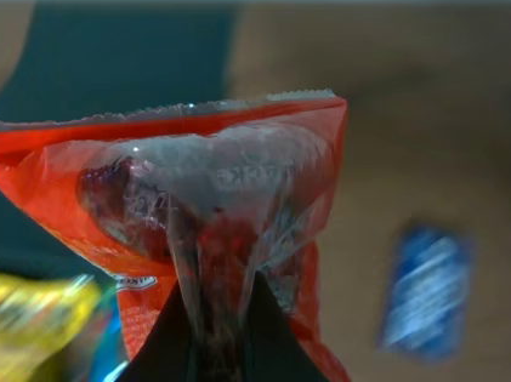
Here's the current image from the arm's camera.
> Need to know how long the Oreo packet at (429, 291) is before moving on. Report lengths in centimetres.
8.9 cm.
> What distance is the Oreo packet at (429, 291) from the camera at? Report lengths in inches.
10.7 in.
